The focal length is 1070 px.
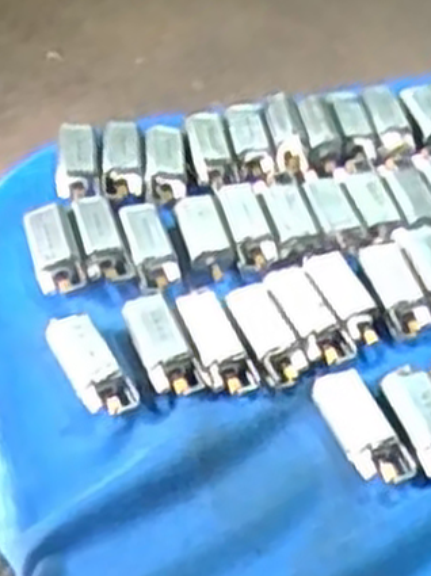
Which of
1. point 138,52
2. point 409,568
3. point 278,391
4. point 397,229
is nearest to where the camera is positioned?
point 409,568

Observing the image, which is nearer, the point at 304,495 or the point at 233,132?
the point at 304,495

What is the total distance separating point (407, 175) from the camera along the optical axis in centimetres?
50.9

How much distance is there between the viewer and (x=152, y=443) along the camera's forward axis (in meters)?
0.407

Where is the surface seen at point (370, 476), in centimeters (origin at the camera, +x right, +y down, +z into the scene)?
(5.6, 6.8, 40.9)

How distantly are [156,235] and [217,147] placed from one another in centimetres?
6.5

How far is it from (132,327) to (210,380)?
3.8 cm

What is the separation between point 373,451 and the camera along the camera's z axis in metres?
0.410

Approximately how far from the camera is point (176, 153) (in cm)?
49.8

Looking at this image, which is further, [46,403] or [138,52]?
[138,52]

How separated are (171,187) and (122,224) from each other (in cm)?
3.1

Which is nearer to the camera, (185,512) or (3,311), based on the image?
(185,512)

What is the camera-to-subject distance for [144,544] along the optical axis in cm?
38.2

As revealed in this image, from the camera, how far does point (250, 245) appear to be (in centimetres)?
46.8

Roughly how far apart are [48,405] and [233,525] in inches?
3.29

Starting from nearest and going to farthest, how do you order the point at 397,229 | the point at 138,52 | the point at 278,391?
the point at 278,391 → the point at 397,229 → the point at 138,52

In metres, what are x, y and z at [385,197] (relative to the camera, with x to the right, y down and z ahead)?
(0.077, -0.042, 0.494)

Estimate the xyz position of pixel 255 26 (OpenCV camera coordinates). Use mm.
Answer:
(64, -414, 1682)

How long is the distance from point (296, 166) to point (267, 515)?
0.584 ft

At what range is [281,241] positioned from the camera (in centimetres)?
47.1

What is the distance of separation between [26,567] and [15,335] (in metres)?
0.100

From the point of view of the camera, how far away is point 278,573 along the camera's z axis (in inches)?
15.01

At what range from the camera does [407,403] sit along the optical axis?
421mm
